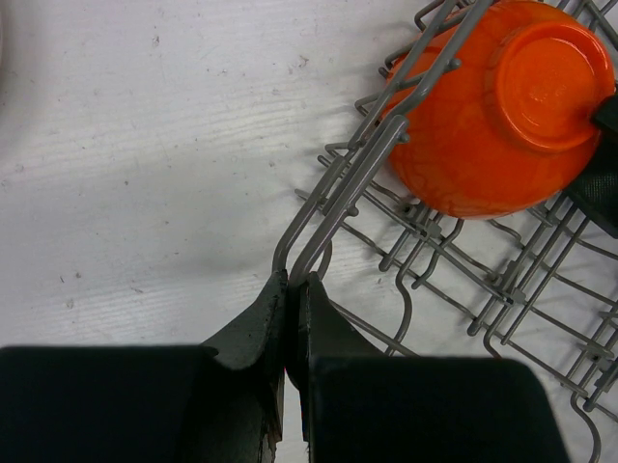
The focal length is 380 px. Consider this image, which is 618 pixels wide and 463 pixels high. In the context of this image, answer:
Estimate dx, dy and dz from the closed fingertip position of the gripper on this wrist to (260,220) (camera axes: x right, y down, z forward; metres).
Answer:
(-0.023, -0.032, 0.063)

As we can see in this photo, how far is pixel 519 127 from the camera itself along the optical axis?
14.6 centimetres

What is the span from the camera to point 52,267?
0.190m

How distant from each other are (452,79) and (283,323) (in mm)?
120

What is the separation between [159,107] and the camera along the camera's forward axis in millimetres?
189

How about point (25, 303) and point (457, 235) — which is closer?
point (25, 303)

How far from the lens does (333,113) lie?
0.689ft

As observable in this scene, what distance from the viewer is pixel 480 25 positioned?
6.08 inches

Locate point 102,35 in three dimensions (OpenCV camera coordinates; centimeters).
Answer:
(-10.1, -9.5, 17.8)

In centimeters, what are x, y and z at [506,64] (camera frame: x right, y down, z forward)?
(7.4, -6.6, 14.4)

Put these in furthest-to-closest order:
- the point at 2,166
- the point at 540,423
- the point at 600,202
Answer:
the point at 600,202 > the point at 2,166 > the point at 540,423

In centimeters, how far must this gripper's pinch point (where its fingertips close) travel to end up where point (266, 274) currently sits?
7.2

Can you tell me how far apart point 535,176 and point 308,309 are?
12.4 centimetres

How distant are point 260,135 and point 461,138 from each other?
0.337 ft

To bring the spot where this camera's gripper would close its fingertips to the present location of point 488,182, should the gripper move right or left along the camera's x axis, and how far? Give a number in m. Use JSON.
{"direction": "right", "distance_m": 0.083}

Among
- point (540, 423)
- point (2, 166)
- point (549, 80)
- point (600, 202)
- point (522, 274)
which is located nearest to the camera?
point (540, 423)

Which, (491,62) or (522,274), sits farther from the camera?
(522,274)

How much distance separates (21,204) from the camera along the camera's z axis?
0.597 feet

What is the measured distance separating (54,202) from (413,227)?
19.4 centimetres

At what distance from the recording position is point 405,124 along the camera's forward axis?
12.0cm

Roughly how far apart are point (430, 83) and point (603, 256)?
240mm

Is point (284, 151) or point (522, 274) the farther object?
point (522, 274)

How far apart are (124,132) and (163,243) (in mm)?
59

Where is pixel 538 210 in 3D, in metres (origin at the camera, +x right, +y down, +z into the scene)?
(0.148, -0.016, 0.248)

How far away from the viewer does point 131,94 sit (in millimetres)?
185

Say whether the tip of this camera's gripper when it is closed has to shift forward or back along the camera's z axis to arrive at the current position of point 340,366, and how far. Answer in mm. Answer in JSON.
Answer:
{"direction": "back", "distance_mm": 108}

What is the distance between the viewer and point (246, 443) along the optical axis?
0.068 meters
